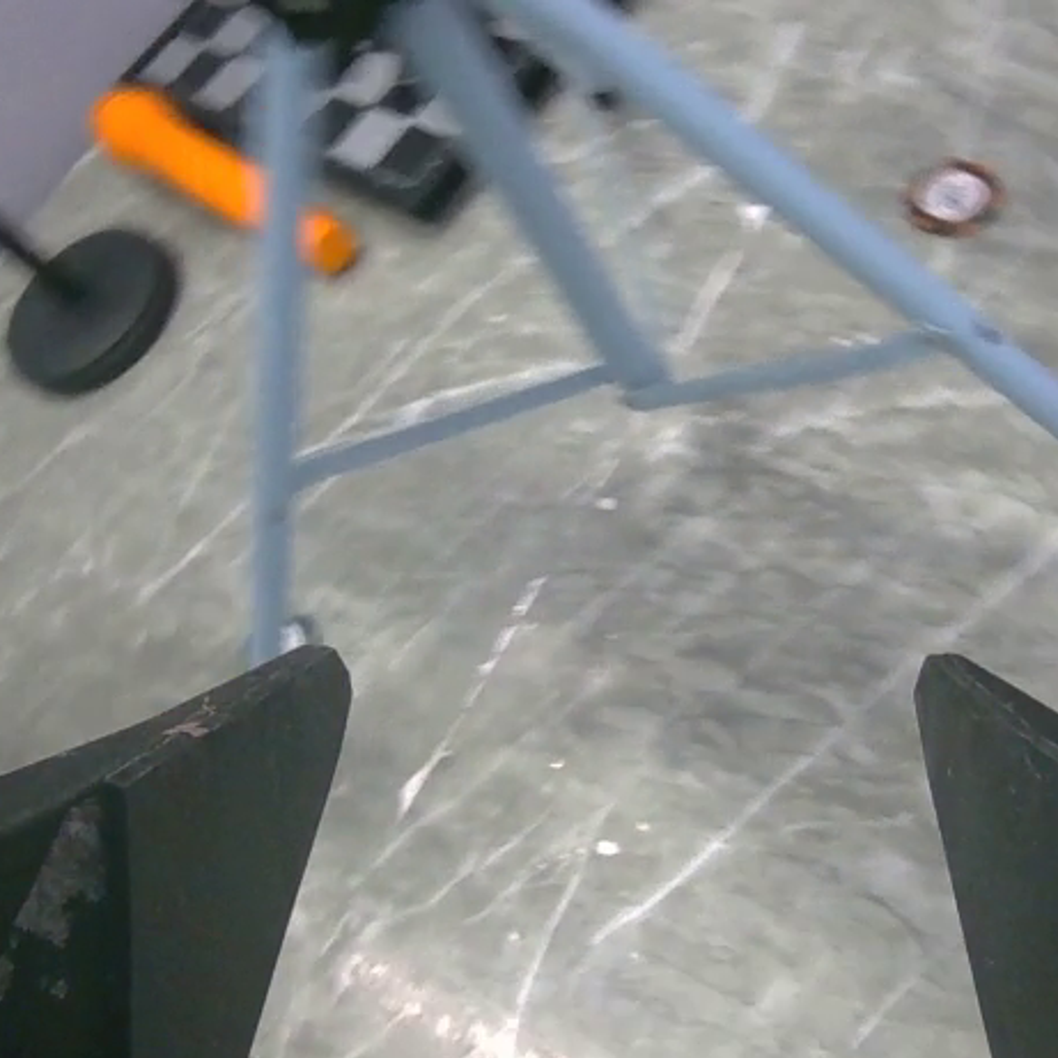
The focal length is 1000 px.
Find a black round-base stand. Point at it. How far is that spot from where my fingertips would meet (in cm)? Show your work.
Where the fingertips would meet: pixel (624, 671), depth ≈ 14.9 cm
Black round-base stand: pixel (81, 338), depth ≈ 56.8 cm
Forward = object depth - fingertip depth = 56.8 - 14.9 = 41.9 cm
Right of the fingertips ≈ -32.9 cm
Down from the fingertips ≈ -13.8 cm
Straight-line distance = √(forward² + right² + down²) = √(41.9² + (-32.9)² + (-13.8)²) = 55.0 cm
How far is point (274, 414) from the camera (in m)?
0.289
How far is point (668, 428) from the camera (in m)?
0.433
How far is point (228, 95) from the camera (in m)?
0.616
